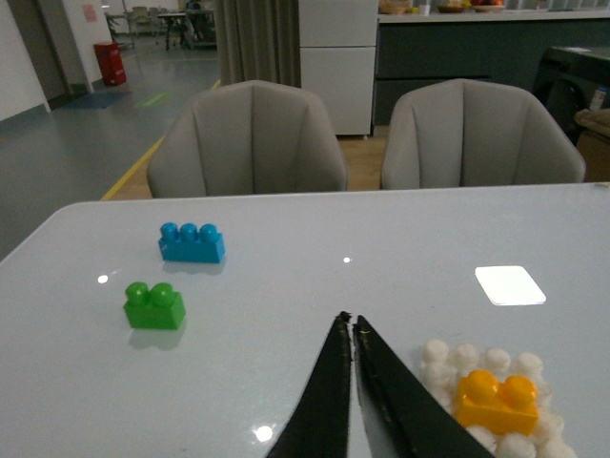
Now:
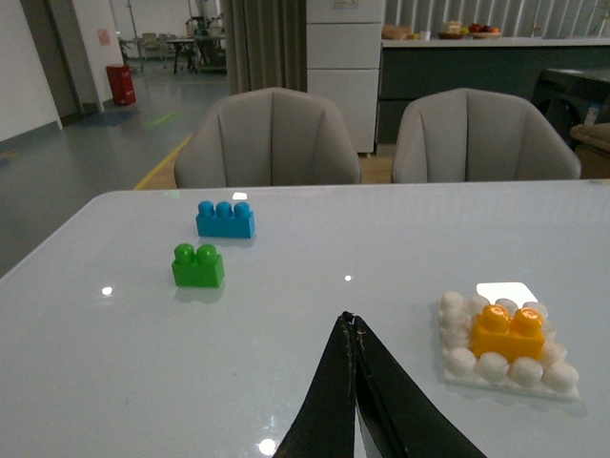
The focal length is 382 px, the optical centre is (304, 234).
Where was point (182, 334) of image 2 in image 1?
[132, 392]
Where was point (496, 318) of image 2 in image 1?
[482, 389]
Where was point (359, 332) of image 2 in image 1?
on the gripper
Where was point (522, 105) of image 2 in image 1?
[523, 97]
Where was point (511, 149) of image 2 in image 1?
[511, 146]
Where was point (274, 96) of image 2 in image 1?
[254, 91]
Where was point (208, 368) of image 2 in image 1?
[155, 441]
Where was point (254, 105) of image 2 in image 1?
[233, 100]
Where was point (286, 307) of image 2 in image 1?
[250, 355]
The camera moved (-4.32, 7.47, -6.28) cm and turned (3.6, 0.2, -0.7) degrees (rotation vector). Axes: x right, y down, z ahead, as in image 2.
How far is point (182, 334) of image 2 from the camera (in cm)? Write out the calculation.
In image 1: (132, 392)
Lens distortion: small
Corrected for the turn = (132, 392) rotated by (-3.6, -0.2, 0.7) degrees = (123, 419)
Parallax in y = 419 − 334 = 85 px
Pixels from centre = 419 − 234 = 185 px
Depth = (focal length × move down − pixels from centre × move ahead) ÷ parallax = (382 × 7.47 − 185 × (-6.28)) ÷ 85 = (2853.54 − (-1161.8)) ÷ 85 = 4015.34 ÷ 85 = 47.2 cm
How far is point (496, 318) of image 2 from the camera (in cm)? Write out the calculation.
In image 1: (482, 389)
Lens distortion: small
Corrected for the turn = (482, 389) rotated by (-3.6, -0.2, 0.7) degrees = (483, 420)
Parallax in y = 420 − 318 = 102 px
Pixels from centre = 420 − 234 = 186 px
Depth = (focal length × move down − pixels from centre × move ahead) ÷ parallax = (382 × 7.47 − 186 × (-6.28)) ÷ 102 = (2853.54 − (-1168.08)) ÷ 102 = 4021.62 ÷ 102 = 39.4 cm
